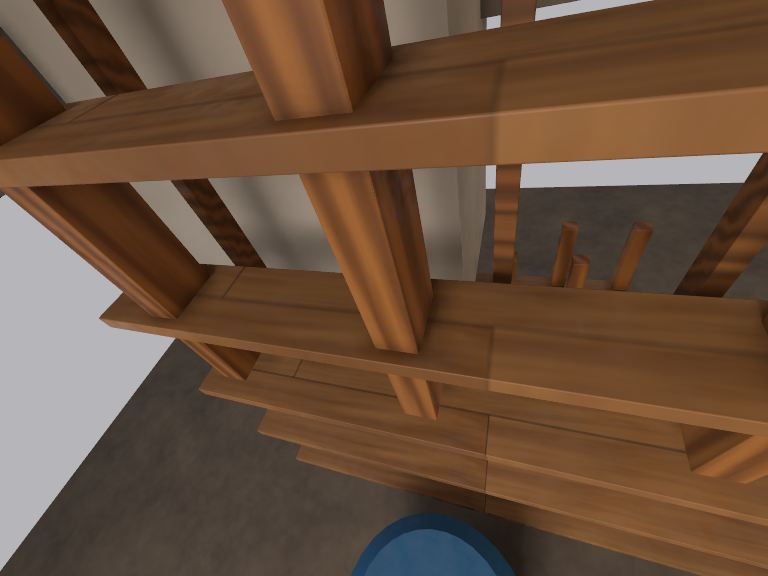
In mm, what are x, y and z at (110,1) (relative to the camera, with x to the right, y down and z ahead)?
(-441, -462, 550)

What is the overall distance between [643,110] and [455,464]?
907 millimetres

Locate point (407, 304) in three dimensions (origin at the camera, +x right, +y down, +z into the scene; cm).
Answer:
(2.5, 1.8, 36.6)

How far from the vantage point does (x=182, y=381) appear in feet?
6.963

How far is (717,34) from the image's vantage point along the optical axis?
0.582ft

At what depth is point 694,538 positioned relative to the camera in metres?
0.701

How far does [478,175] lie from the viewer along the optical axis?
3.156ft

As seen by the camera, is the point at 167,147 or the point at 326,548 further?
the point at 326,548

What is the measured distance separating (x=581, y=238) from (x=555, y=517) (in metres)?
1.720

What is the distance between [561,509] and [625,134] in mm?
890

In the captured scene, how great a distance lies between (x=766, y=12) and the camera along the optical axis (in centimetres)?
18.2

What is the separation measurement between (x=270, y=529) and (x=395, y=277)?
1648mm

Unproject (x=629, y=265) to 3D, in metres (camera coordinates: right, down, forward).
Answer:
(0.741, -0.068, 1.031)

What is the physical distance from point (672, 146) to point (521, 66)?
0.313 ft

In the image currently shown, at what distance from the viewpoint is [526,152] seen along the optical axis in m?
0.184

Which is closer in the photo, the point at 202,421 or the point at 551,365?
the point at 551,365

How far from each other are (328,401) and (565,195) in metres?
2.442

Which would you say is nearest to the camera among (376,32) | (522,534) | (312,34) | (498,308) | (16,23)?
(312,34)

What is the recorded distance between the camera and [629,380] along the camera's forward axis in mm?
360

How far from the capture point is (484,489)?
2.737 feet

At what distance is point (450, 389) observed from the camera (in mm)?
706

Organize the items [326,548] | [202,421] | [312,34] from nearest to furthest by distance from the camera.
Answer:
[312,34], [326,548], [202,421]

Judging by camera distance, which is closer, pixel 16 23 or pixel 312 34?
pixel 312 34
